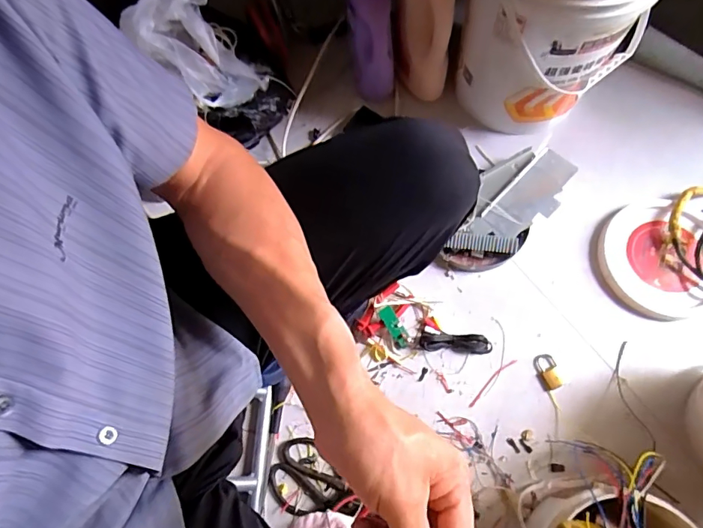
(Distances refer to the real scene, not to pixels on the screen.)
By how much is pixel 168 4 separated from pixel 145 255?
23.85 inches

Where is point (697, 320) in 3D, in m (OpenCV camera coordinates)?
(0.608, 0.099, 0.811)

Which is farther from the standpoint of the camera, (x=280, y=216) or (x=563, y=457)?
(x=563, y=457)

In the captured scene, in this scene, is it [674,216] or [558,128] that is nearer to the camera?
[674,216]

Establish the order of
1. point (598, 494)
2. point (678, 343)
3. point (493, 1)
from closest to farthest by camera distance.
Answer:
point (598, 494), point (493, 1), point (678, 343)

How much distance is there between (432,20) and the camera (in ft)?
2.812

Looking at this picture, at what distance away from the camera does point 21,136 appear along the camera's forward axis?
9.12 inches

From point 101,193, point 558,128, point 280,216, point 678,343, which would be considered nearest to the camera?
point 101,193

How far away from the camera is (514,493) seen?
73.2 centimetres

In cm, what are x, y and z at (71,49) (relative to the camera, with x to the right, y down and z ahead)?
(-14.8, -11.3, 24.8)

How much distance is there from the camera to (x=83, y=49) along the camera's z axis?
0.827 ft

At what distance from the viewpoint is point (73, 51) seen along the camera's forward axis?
0.816ft

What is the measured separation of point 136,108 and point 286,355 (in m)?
0.190

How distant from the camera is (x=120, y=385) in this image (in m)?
0.308

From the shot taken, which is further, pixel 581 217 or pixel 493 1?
pixel 581 217

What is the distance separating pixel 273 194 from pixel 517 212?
0.618 m

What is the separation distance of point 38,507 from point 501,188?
0.825m

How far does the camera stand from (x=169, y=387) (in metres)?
0.331

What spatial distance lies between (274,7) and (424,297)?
63.0cm

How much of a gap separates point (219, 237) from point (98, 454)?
16.6cm

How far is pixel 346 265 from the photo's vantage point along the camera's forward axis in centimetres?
41.8

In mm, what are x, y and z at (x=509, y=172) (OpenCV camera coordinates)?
(308, -179, 904)

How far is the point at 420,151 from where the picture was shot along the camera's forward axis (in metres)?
0.413
